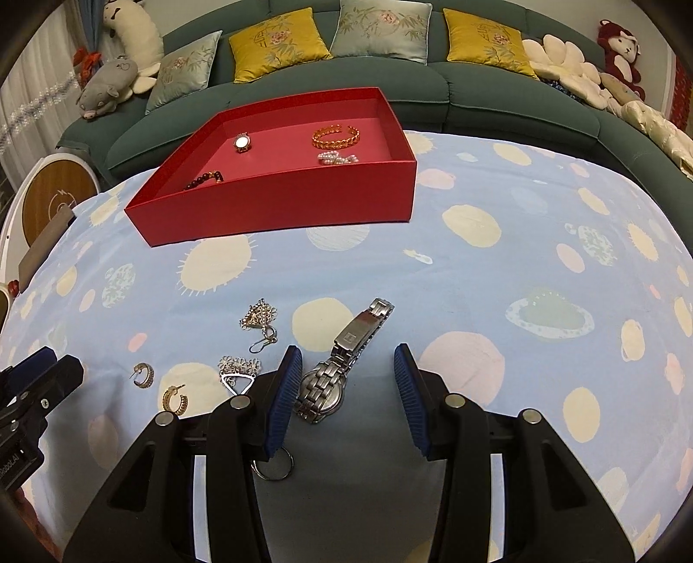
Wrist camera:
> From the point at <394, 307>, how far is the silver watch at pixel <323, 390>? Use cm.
Estimated: 6.1 cm.
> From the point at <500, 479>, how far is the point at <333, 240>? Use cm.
Estimated: 17.9 cm.
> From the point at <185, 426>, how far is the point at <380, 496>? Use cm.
Estimated: 8.7 cm.
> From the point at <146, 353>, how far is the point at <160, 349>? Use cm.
Estimated: 1.4 cm.
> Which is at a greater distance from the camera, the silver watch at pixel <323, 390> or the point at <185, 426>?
The silver watch at pixel <323, 390> is the more distant one.
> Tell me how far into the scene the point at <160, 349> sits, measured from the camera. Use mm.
Maybe 142 mm.
